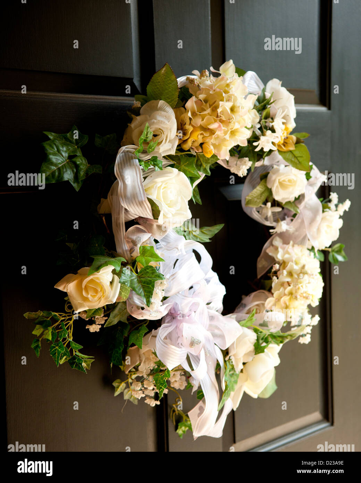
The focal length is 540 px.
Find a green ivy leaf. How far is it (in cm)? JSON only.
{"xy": [228, 382], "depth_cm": 84.6}
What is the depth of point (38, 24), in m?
0.767
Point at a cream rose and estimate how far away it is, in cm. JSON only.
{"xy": [90, 288], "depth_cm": 68.8}
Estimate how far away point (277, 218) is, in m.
0.941
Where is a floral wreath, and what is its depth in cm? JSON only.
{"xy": [164, 246], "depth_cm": 78.5}
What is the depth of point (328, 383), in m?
1.092
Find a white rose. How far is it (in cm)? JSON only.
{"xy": [256, 374], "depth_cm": 85.5}
